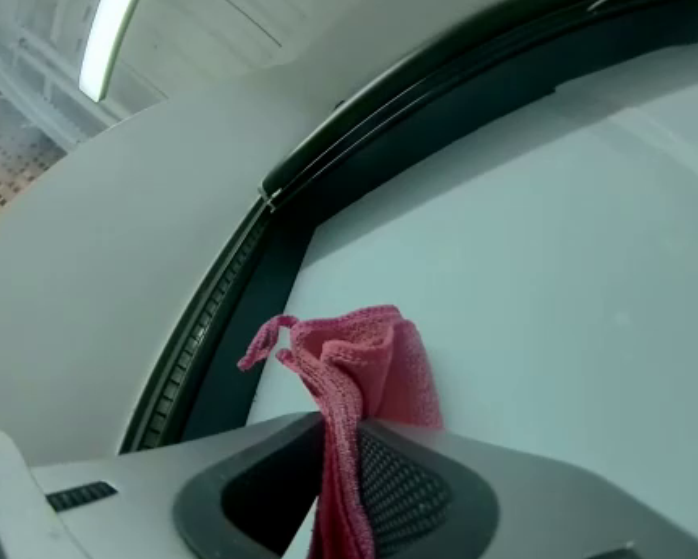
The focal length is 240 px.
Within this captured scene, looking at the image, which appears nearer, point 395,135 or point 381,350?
point 381,350

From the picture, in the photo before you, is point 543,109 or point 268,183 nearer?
point 543,109

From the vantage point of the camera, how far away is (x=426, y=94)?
226 millimetres

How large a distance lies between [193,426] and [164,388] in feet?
0.141

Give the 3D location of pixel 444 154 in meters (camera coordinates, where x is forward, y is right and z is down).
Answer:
(0.260, 0.111, -0.147)

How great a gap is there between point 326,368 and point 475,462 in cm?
7.1

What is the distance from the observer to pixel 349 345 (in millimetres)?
109

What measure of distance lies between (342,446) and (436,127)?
1.040 feet

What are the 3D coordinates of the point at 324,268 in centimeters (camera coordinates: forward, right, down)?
(29.1, -2.9, -1.4)

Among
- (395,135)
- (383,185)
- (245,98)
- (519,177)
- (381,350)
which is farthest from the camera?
(245,98)

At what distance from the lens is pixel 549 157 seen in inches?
5.95

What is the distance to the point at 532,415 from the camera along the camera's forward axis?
0.263 ft

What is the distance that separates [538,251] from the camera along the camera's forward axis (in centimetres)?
12.2

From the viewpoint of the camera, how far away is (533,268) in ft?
0.390

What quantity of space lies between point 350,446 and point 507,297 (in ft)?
0.367

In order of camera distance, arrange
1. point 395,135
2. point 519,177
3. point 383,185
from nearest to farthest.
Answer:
point 519,177, point 395,135, point 383,185

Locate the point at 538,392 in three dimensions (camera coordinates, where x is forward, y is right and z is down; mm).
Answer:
(84, 83, 48)

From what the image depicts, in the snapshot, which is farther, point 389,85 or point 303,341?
point 389,85

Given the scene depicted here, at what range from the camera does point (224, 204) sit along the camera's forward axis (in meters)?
0.391

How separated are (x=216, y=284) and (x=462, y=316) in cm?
23.9

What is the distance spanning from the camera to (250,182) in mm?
455

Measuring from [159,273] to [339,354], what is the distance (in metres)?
0.301

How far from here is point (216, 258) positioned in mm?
343
